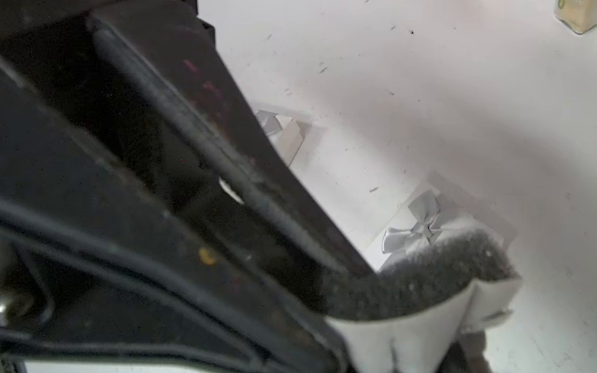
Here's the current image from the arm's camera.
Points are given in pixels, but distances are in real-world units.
dist the spot at pixel 464,338 to the spot at pixel 395,285: 16 millimeters
spatial distance the spot at pixel 593,269 to the spot at pixel 351,87: 278 millimeters
the spot at pixel 410,138 to the spot at pixel 544,89 dist: 141 millimeters
the spot at pixel 544,89 camera depth: 352 millimeters
the spot at pixel 395,285 depth: 80 millimeters
the spot at pixel 464,338 distance to camera: 78 millimeters
the spot at pixel 410,138 camera distance: 380 millimeters
the spot at pixel 351,87 camera depth: 435 millimeters
